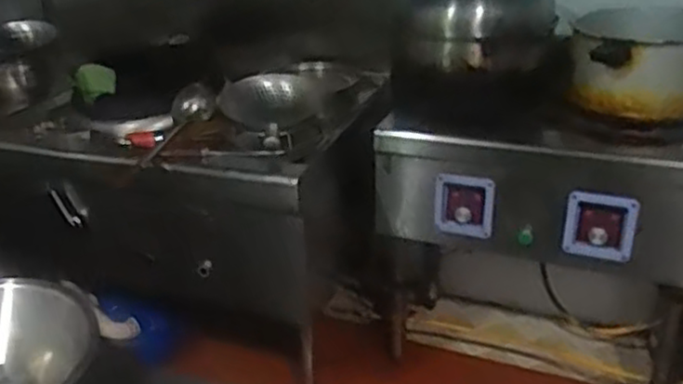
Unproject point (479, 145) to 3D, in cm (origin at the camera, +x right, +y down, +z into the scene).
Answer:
(34.4, -12.0, 195.6)

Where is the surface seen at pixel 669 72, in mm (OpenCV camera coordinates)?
(773, -289, 1914)

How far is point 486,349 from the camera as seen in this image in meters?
2.489

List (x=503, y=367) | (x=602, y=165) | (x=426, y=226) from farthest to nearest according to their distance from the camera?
1. (x=503, y=367)
2. (x=426, y=226)
3. (x=602, y=165)

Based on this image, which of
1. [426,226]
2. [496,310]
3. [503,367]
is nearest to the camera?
[426,226]

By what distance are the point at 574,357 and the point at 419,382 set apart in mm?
523

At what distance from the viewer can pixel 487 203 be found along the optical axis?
1.960 meters

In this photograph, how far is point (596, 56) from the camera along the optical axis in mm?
1865

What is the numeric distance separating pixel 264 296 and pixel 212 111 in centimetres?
54.9

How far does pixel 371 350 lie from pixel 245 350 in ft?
1.677

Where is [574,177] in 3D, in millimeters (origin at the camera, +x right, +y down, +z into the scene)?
(555, -37, 1897)

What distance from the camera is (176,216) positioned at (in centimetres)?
195.1

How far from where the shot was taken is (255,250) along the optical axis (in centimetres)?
194.3

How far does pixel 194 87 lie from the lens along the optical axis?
6.725ft

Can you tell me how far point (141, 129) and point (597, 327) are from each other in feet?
5.235

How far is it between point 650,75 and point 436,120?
0.508 metres

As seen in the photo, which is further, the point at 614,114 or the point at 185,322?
the point at 185,322

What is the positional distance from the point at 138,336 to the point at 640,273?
1.423 m

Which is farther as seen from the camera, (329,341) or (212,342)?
(329,341)

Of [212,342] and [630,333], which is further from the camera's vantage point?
[630,333]

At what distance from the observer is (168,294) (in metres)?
2.159

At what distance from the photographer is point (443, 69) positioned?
6.491 ft

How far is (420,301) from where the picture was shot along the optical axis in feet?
9.007
